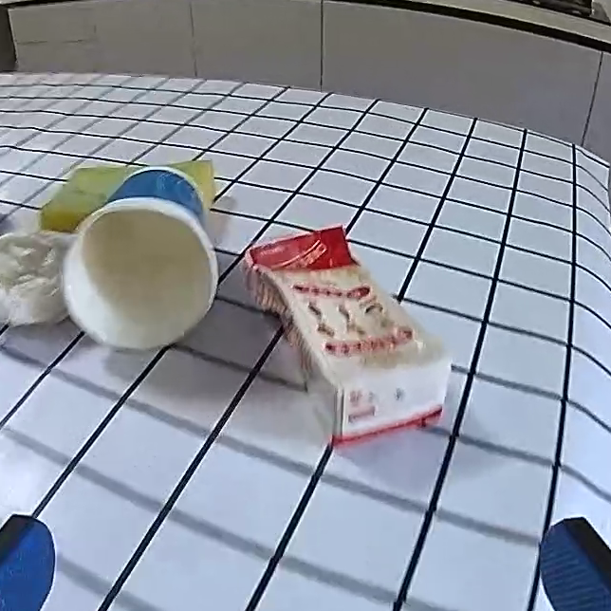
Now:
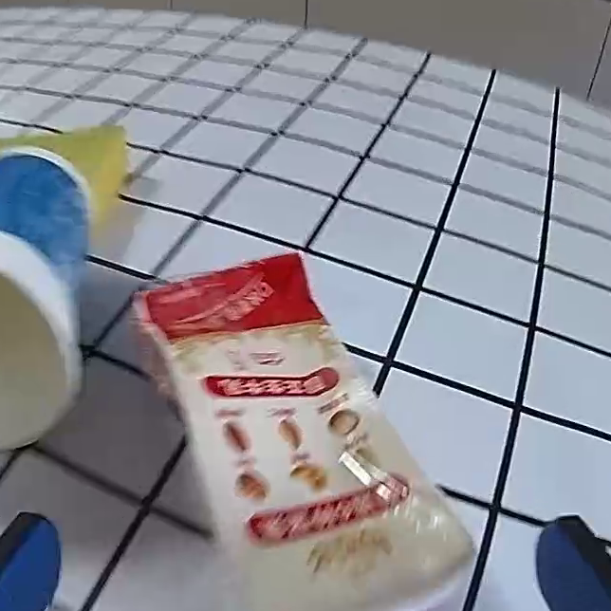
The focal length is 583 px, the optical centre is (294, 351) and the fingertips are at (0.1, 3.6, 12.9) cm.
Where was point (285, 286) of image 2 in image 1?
[334, 246]
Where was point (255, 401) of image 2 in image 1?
[323, 298]
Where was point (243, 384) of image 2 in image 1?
[315, 290]
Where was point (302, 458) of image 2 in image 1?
[352, 324]
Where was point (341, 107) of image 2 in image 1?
[361, 150]
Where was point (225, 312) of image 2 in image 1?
[299, 261]
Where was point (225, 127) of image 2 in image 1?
[278, 164]
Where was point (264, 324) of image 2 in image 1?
[322, 267]
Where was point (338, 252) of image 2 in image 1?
[363, 239]
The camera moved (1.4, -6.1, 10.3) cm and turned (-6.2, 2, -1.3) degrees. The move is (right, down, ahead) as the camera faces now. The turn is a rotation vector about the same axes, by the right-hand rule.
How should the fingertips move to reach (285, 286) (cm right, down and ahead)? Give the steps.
Match in image 1: (334, 246)
Lens distortion: small
Corrected for the turn = (334, 246) rotated by (6.2, -2, 1.3) degrees = (317, 180)
Disparity in y = 180 − 286 = -106 px
Pixels from centre = 180 − 351 = -171 px
Depth = (focal length × move down − pixels from centre × move ahead) / disparity = (583 × (-6.1) − (-171) × 10.3) / (-106) = (-3556.3 − (-1761.3)) / (-106) = -1795 / (-106) = 16.9 cm
Right of the camera = (x − centre x) × depth / focal length = (285 − 294) × 16.9 / 583 = -0.3 cm
Down from the camera = (y − centre y) × depth / focal length = (286 − 351) × 16.9 / 583 = -1.9 cm
From the fingertips = (right, down, depth) − fingertips = (-0.3, -1.9, 16.9) − (0.1, 3.6, 12.9) = (-0.4, -5.5, 4.0) cm
Between the fingers? no
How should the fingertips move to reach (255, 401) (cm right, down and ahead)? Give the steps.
Match in image 1: (323, 298)
Lens distortion: small
Corrected for the turn = (323, 298) rotated by (6.2, -2, 1.3) degrees = (305, 234)
Disparity in y = 234 − 401 = -167 px
Pixels from centre = 234 − 351 = -117 px
Depth = (focal length × move down − pixels from centre × move ahead) / disparity = (583 × (-6.1) − (-117) × 10.3) / (-167) = (-3556.3 − (-1205.1)) / (-167) = -2351.2 / (-167) = 14.1 cm
Right of the camera = (x − centre x) × depth / focal length = (255 − 294) × 14.1 / 583 = -0.9 cm
Down from the camera = (y − centre y) × depth / focal length = (401 − 351) × 14.1 / 583 = 1.2 cm
From the fingertips = (right, down, depth) − fingertips = (-0.9, 1.2, 14.1) − (0.1, 3.6, 12.9) = (-1.0, -2.4, 1.2) cm
Between the fingers? no
